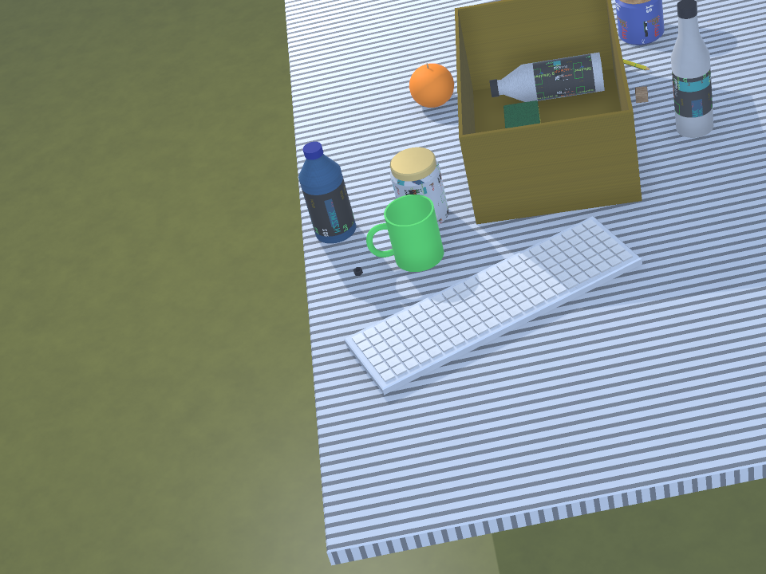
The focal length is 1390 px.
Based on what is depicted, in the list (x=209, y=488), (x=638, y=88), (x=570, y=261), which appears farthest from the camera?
(x=209, y=488)

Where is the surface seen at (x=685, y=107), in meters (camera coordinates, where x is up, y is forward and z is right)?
(0.287, 2.218, 0.482)

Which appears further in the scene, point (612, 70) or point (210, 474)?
point (210, 474)

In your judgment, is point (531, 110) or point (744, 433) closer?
point (744, 433)

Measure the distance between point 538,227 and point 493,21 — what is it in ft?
1.402

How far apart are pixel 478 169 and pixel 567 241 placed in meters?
0.175

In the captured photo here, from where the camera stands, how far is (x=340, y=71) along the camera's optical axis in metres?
2.618

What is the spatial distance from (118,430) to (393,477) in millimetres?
1338

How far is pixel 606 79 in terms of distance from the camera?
95.23 inches

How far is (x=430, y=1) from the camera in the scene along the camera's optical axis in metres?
2.745

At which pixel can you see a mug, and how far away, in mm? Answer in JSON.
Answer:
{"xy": [410, 233], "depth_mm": 2090}

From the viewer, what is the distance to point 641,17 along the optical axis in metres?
2.438

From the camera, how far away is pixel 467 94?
2328 mm

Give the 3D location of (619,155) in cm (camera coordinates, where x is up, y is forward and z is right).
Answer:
(19.8, 210.4, 35.8)

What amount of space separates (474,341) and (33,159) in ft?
7.507

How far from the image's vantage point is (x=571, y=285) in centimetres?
202.2

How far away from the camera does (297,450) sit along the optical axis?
288.5 cm

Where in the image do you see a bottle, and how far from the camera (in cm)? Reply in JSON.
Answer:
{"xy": [325, 196], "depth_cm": 217.2}

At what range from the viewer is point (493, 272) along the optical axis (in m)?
2.078
